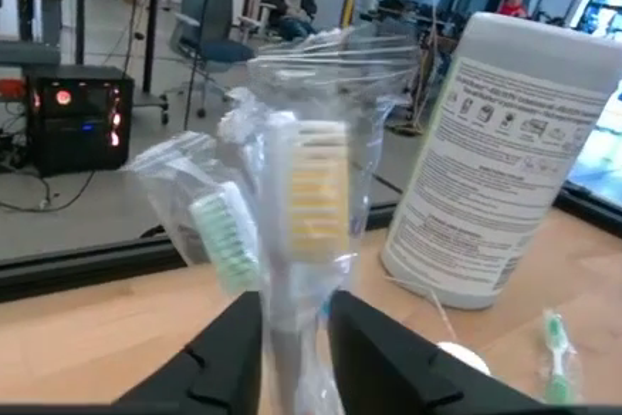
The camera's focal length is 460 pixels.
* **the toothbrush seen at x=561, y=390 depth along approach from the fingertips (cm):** 15.0
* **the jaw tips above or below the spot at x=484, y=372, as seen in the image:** above
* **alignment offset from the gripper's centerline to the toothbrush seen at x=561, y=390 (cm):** 19.5 to the right, 14.9 down
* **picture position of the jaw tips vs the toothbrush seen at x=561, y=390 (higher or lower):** higher
